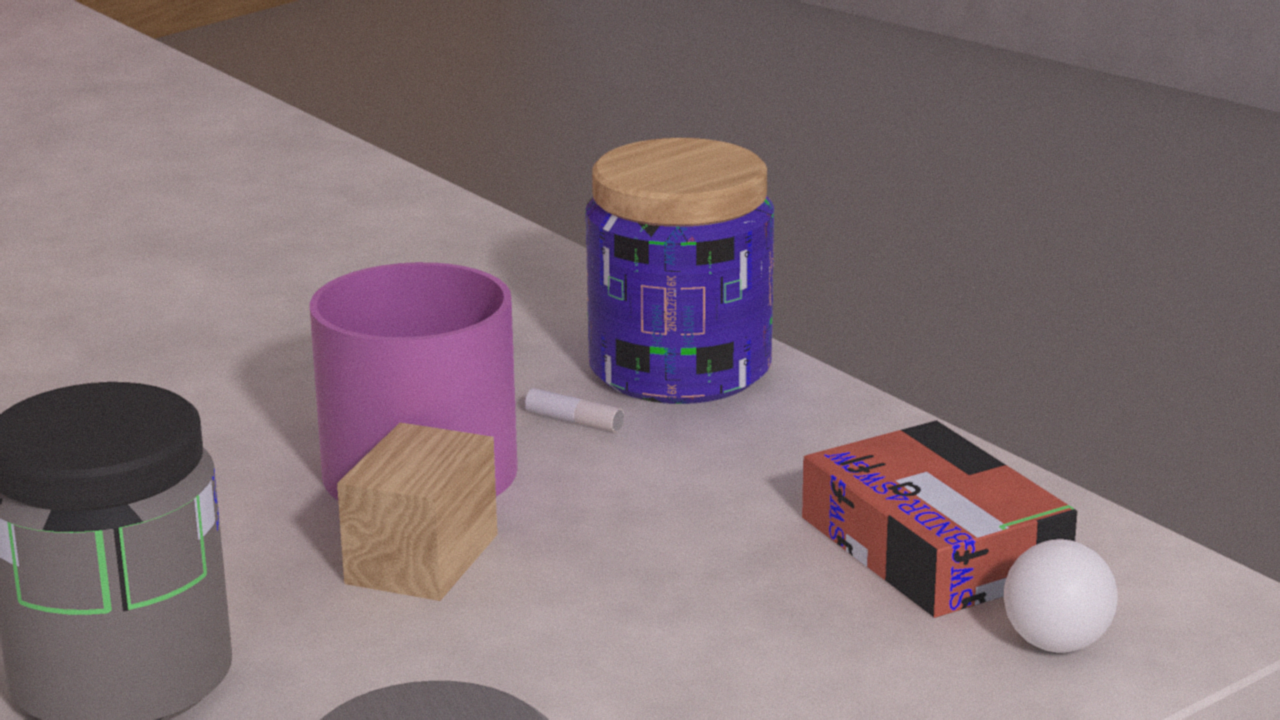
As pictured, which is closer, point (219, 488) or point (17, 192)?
point (219, 488)

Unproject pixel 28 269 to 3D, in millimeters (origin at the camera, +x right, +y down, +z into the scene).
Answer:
(-308, -46, 1181)

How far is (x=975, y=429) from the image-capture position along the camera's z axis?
8.510ft

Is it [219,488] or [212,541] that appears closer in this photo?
[212,541]

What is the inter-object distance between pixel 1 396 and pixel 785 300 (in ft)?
6.392

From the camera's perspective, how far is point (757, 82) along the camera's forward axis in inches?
147.65

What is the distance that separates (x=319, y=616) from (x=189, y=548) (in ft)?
0.314

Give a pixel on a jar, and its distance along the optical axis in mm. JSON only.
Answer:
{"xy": [110, 555], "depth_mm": 763}

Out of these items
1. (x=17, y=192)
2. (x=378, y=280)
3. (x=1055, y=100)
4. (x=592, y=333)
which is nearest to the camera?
(x=378, y=280)

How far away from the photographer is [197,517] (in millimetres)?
783

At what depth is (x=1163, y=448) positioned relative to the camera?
8.354 ft

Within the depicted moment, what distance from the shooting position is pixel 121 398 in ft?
2.636

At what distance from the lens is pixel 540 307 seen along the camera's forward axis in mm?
1130

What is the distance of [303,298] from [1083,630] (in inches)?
18.57

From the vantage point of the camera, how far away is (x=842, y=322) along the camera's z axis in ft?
9.411

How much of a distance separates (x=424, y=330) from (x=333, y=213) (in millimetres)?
280

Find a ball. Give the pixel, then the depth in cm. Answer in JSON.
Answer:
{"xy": [1060, 596], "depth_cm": 81.5}

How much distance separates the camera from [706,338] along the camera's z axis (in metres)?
1.011

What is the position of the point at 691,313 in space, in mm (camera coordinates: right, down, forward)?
(22, -20, 1005)
